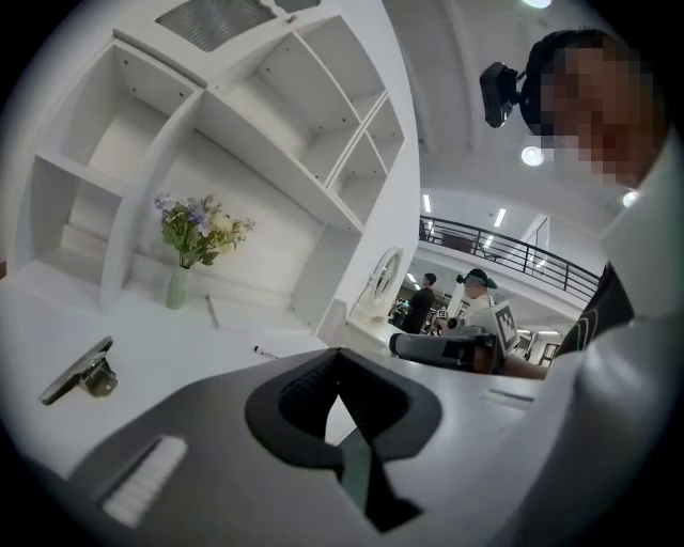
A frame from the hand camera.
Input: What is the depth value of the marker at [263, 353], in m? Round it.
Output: It's about 0.40 metres away.
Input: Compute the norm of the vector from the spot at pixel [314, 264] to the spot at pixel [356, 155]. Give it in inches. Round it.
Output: They're about 22 inches apart.
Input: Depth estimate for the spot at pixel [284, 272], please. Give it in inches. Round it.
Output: 29 inches.
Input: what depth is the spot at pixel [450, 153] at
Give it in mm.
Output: The camera is 3319 millimetres from the spot at pixel [450, 153].
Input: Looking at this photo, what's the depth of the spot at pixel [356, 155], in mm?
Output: The depth is 646 millimetres.
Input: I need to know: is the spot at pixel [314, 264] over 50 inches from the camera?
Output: nope
